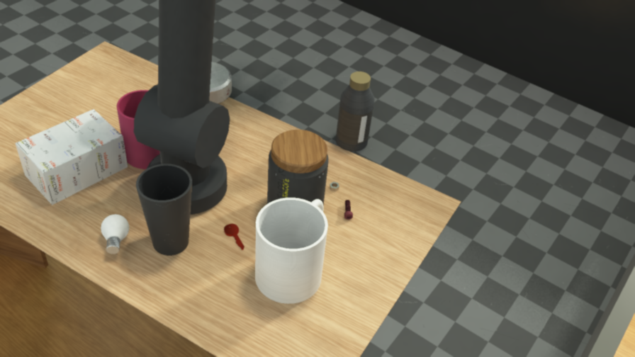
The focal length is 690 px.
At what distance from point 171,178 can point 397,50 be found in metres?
0.588

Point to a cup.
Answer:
(168, 213)

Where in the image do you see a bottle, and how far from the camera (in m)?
(355, 113), 1.026 m

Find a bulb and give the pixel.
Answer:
(114, 231)

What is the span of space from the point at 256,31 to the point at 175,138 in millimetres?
496

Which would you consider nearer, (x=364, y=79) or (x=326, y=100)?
(x=364, y=79)

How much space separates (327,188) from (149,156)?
10.37 inches

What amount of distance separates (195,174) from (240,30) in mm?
462

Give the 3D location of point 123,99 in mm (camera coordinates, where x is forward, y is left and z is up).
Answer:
(988, 277, 113)

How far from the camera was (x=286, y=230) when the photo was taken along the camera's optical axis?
35.04 inches

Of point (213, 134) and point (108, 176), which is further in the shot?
point (108, 176)

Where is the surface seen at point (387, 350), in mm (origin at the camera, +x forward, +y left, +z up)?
(825, -83, -206)

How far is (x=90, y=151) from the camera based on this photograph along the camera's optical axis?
0.947m

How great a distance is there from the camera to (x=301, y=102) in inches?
45.70

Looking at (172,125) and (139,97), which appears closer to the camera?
(172,125)

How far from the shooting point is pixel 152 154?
1.000m

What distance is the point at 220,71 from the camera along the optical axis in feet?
3.757

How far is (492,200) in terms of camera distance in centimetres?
102.3

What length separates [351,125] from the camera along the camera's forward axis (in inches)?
41.03

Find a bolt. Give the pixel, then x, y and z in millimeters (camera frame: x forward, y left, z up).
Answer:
(348, 210), at (971, -43, -45)

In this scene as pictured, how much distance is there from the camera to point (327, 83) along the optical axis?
1.205 meters
